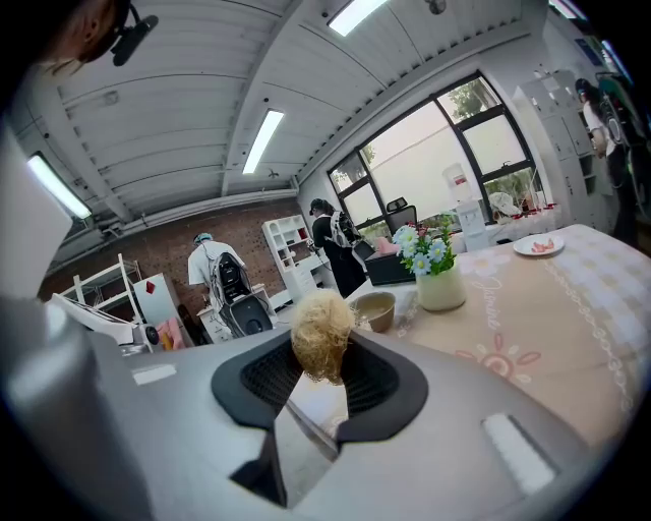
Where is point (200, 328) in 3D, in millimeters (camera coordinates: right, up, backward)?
(-2245, -1330, -2179)

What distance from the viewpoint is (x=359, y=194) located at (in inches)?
122.12

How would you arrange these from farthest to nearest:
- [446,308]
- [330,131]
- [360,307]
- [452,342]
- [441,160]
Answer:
[330,131] > [441,160] > [360,307] > [446,308] > [452,342]

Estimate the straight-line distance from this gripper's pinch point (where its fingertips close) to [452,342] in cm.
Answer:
22.3

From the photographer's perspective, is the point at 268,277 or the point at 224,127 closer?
the point at 224,127

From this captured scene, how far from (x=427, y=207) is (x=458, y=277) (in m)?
2.657

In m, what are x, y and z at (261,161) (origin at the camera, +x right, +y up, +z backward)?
(-1.206, 1.797, -2.562)

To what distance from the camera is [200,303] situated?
231.4 cm

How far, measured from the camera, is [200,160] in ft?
5.771

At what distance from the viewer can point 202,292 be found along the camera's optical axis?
238.4 centimetres

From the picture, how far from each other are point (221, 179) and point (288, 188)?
69.39 inches

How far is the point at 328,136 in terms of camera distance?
8.447 feet

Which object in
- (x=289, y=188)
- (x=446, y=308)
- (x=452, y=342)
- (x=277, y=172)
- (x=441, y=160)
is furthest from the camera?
(x=289, y=188)

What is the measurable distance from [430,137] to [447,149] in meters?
0.321

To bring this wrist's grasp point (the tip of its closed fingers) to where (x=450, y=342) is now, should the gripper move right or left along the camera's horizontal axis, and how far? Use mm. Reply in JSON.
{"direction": "right", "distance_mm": 197}

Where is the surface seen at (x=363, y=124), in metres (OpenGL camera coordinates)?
(0.691, 2.319, -2.206)

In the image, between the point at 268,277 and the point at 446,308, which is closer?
the point at 446,308

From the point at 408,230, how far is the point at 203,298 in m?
3.298

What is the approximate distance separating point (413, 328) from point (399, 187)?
113.69 inches

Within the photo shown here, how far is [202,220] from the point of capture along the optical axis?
2.599 m

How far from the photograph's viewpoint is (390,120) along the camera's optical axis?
6.805ft

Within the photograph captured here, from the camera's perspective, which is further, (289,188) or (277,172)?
(289,188)

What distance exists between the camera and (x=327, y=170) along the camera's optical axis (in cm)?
339.1

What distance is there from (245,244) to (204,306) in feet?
4.882

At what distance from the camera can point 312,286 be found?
10.203 ft

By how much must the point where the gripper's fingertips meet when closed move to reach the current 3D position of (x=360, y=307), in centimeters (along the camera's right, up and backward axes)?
(9.3, -7.4, -24.6)

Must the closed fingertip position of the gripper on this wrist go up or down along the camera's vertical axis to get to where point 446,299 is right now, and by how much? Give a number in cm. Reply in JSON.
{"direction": "down", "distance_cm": 3.1}
